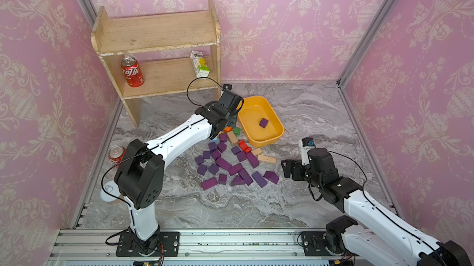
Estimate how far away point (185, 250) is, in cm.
74.7
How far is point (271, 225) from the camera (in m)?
0.792
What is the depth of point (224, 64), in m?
1.177
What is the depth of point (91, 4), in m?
0.913
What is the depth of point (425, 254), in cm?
42.4
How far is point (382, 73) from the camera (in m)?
0.969
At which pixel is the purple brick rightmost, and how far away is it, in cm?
(271, 176), 88.0 cm
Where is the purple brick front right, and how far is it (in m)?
(261, 181), 0.887 m
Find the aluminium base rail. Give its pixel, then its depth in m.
(204, 254), 0.741 m
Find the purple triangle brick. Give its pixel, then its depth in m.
(237, 180), 0.871 m
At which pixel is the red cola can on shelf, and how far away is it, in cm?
(131, 69), 83.9 cm
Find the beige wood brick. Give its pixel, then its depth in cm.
(232, 138), 98.9 cm
